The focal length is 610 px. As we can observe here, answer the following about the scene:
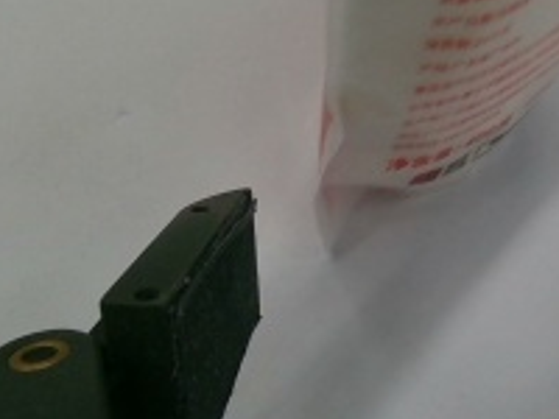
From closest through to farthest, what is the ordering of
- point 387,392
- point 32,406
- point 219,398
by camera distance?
point 32,406 < point 219,398 < point 387,392

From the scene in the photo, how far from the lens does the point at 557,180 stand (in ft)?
0.59

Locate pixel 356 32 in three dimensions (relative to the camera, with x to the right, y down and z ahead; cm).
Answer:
(1.3, -3.0, 10.3)

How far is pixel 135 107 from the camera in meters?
0.20

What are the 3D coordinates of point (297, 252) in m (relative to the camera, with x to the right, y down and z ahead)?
(0.006, 0.012, 0.173)

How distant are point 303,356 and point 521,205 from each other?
3.17 inches

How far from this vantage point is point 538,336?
0.16 m

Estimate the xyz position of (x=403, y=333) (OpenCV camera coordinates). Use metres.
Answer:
(0.034, 0.034, 0.162)

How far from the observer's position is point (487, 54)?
114 millimetres

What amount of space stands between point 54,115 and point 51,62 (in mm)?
20

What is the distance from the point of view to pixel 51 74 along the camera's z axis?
20.2cm

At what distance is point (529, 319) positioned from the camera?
16.2cm

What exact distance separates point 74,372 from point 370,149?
8.7cm

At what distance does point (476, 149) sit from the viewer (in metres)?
0.17

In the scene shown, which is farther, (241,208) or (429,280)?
(429,280)

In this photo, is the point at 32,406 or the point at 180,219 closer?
the point at 32,406

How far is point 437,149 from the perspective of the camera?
0.15m

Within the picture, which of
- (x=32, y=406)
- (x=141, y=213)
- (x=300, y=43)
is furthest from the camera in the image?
(x=300, y=43)

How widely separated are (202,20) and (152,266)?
14.7 cm

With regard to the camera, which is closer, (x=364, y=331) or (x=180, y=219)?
(x=180, y=219)

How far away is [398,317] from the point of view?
0.16m

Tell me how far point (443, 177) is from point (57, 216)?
109mm

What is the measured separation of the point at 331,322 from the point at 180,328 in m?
0.10
